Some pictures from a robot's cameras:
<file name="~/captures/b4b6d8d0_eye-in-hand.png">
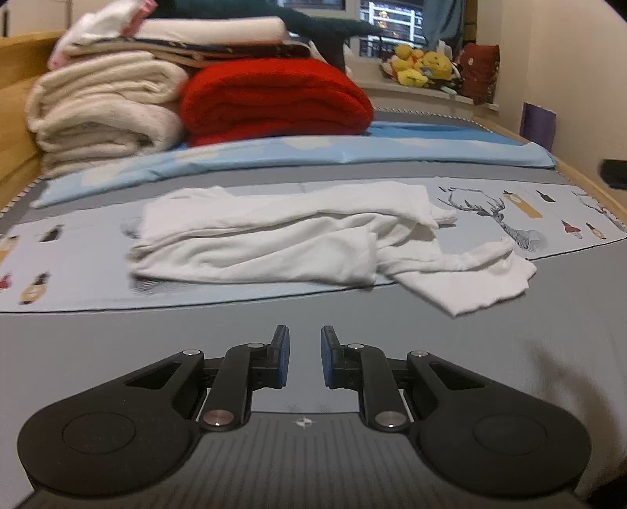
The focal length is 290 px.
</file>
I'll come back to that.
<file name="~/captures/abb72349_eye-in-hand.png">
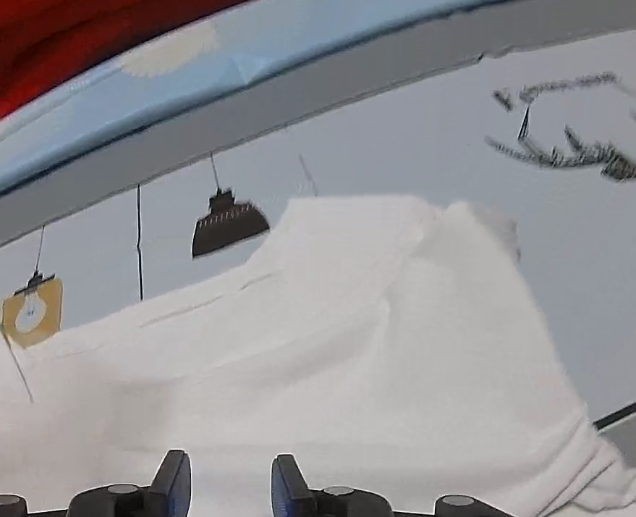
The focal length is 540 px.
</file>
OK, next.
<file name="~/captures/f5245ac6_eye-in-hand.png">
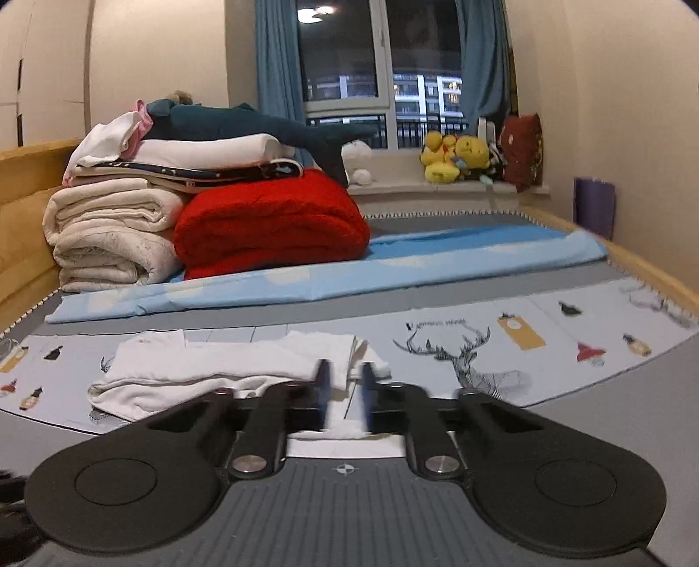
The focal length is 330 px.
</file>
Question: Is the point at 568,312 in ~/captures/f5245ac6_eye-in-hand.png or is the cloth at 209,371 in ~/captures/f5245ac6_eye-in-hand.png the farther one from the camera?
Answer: the point at 568,312 in ~/captures/f5245ac6_eye-in-hand.png

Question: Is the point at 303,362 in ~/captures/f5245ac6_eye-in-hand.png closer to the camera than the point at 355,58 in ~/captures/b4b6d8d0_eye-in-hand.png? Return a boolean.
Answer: true

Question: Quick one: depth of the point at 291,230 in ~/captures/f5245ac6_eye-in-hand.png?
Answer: around 0.89 m

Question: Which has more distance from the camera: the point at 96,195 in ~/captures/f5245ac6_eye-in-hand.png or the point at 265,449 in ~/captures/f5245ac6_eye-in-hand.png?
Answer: the point at 96,195 in ~/captures/f5245ac6_eye-in-hand.png

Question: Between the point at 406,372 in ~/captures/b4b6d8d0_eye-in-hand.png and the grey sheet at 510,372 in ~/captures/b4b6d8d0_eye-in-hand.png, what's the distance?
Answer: around 0.26 m

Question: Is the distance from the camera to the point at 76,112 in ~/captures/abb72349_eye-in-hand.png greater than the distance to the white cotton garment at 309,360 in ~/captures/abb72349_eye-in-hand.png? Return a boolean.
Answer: true

